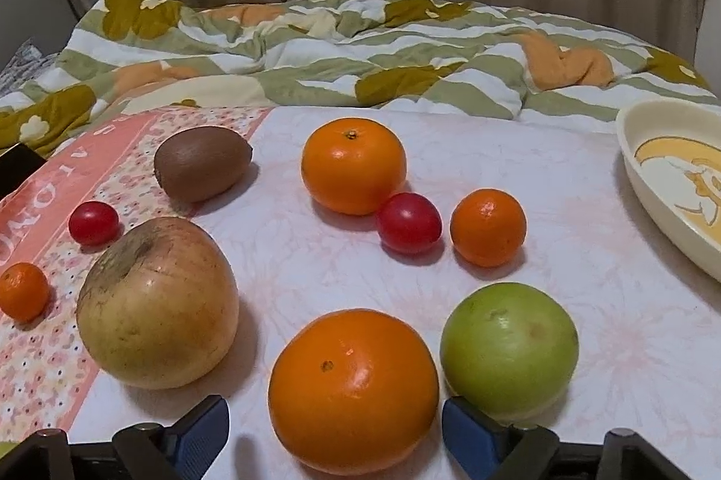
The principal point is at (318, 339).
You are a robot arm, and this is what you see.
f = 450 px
in camera coordinates (x right, y down, z forward), what is the position of the kiwi? use cm.
(-7.7, -8.0, 25.4)
What is the 3D position of the big yellowish apple relative to the camera, given as x, y, z in cm with axes x right, y down, z forward?
(-6.2, 0.2, 15.4)
